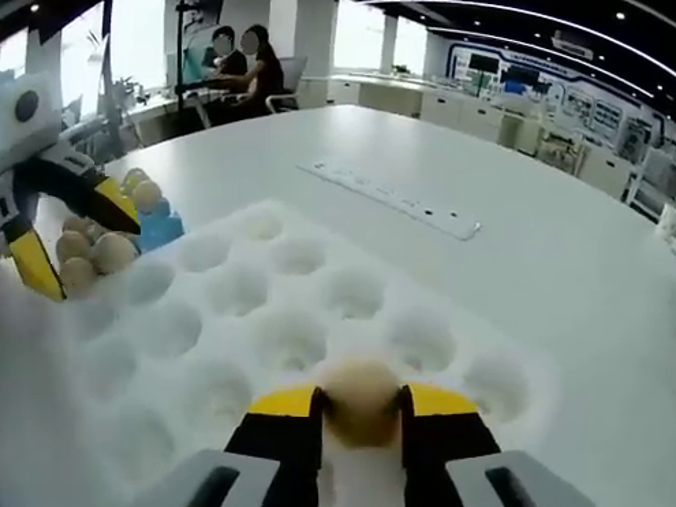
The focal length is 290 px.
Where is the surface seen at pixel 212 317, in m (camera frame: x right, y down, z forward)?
(-0.076, 0.038, 0.159)

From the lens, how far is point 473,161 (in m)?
0.528

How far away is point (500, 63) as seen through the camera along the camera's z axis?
12.454ft

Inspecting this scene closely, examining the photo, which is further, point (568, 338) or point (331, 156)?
point (331, 156)

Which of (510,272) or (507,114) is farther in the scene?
(507,114)

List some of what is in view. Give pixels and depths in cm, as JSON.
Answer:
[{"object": "white egg tray", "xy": [262, 324], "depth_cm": 15.8}]

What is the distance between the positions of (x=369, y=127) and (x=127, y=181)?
1.934 ft

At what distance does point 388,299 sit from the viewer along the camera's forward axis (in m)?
0.176

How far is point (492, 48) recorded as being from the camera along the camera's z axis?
4.718 meters

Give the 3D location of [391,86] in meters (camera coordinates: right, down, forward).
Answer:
(0.545, -1.804, 2.710)

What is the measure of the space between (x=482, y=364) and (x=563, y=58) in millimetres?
7534

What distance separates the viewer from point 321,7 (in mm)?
3105

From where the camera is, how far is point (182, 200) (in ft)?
1.140

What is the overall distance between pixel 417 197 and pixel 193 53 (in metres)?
1.813

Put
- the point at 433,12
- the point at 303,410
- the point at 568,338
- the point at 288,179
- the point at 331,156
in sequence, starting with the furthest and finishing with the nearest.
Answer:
the point at 433,12, the point at 331,156, the point at 288,179, the point at 568,338, the point at 303,410

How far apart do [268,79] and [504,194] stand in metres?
1.938

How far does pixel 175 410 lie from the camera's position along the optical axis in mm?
110

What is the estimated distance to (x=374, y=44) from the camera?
4.860m
